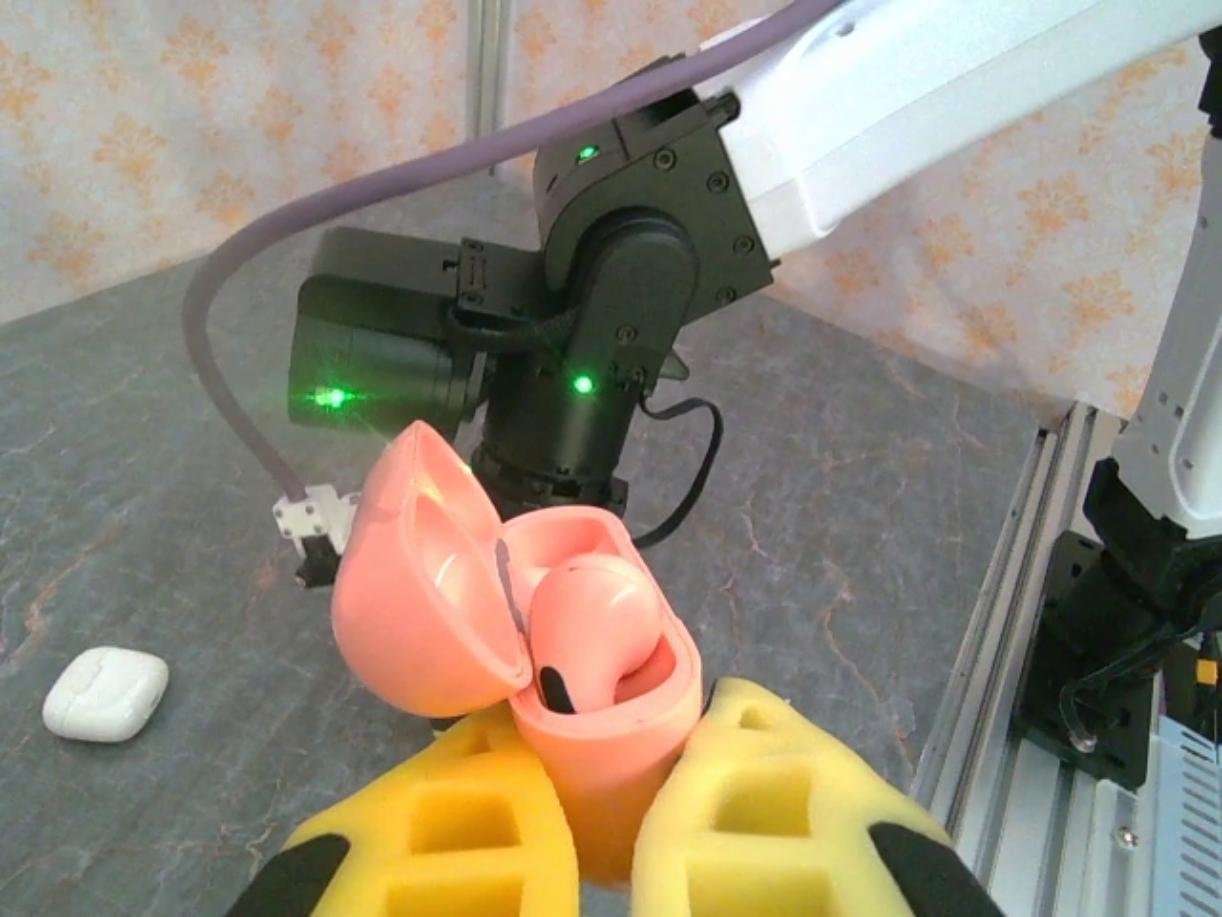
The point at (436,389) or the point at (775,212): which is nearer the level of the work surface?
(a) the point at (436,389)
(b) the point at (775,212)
(a) the point at (436,389)
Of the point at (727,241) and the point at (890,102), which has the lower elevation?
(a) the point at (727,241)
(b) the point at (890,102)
(a) the point at (727,241)
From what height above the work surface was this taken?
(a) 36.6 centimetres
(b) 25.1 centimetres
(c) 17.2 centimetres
(a) 36.6 centimetres
